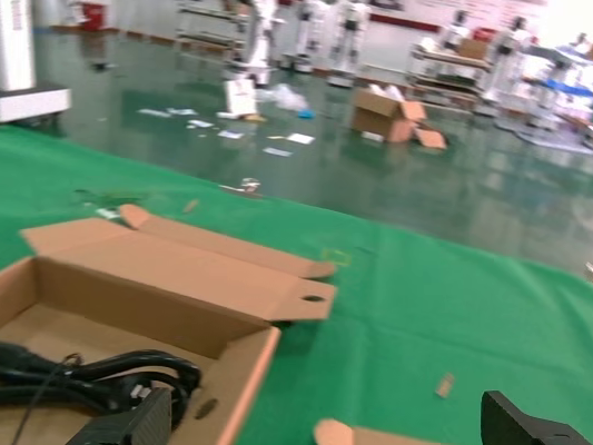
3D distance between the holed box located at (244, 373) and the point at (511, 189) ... 371 cm
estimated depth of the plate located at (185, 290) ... no plate in this image
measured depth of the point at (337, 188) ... 298 cm
